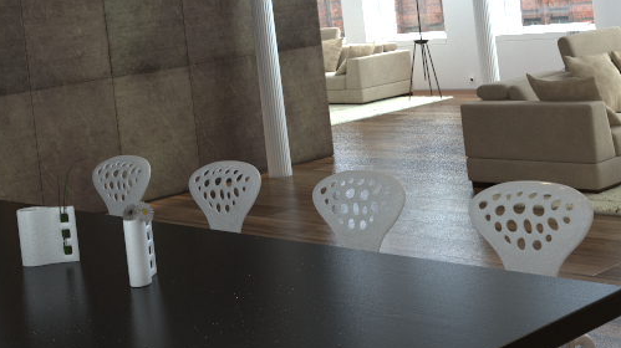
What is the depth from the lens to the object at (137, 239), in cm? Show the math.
Edge pixels: (137, 202), (142, 286)
Physical span parallel to the image plane ≈ 24.1 cm
Span in the image = sqrt((142 - 137)^2 + (286 - 202)^2) = 84 px
Focal length ≈ 1100 px
Depth = focal length * physical span / span in the image = 1100 * 24.1 / 84 = 315.6 cm
